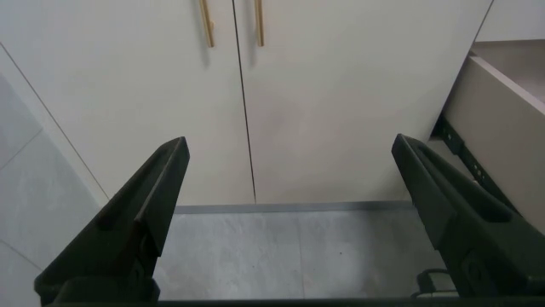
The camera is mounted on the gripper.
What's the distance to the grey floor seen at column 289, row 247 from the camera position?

77 centimeters

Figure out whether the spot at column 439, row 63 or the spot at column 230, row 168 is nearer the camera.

the spot at column 439, row 63

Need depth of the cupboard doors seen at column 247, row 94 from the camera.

52 centimeters

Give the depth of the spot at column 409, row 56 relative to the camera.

47 centimeters

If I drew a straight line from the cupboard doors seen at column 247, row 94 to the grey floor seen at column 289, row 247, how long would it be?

46 centimeters

